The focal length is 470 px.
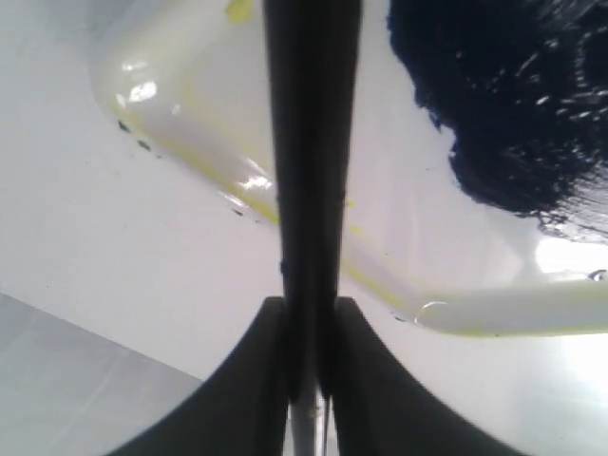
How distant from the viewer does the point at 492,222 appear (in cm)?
15.4

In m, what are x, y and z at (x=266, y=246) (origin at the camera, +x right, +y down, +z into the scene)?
(-0.017, 0.019, 0.215)

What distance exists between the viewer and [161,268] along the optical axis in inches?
10.90

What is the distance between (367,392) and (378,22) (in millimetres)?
75

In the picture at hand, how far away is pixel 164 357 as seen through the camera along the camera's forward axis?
21.36 inches

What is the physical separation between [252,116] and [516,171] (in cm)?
7.6

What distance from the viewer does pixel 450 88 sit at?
11.2 centimetres

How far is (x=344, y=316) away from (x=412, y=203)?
0.064 metres

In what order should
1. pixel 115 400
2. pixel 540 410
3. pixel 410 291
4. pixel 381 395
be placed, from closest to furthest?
1. pixel 381 395
2. pixel 410 291
3. pixel 540 410
4. pixel 115 400

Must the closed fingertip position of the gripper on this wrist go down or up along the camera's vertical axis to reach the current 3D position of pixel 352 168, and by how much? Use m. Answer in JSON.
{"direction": "up", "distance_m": 0.044}

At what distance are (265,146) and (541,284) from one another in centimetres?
11.9

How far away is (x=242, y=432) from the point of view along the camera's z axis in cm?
6.4

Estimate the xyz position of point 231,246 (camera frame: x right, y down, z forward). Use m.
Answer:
(-0.035, 0.019, 0.224)

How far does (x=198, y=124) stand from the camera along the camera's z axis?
145mm

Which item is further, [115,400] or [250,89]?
[115,400]

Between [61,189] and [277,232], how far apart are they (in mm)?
103

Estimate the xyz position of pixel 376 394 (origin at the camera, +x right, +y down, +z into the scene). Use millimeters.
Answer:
(12, 30, 75)

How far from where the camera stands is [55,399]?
1.596ft

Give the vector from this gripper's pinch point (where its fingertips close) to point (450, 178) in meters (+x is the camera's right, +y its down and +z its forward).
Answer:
(0.042, -0.040, 0.020)

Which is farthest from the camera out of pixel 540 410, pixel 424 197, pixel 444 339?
pixel 540 410

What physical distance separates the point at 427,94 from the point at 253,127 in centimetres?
5.3

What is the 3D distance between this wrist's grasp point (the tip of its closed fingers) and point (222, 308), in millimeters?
207

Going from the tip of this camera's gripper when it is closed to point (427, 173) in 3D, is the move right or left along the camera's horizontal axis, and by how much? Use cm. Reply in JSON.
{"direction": "right", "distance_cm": 3.5}

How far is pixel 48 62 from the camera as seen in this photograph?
14.2 centimetres

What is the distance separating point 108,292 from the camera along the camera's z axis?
353 millimetres

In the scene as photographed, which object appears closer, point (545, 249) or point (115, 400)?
point (545, 249)

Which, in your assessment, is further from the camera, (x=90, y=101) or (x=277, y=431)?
(x=90, y=101)
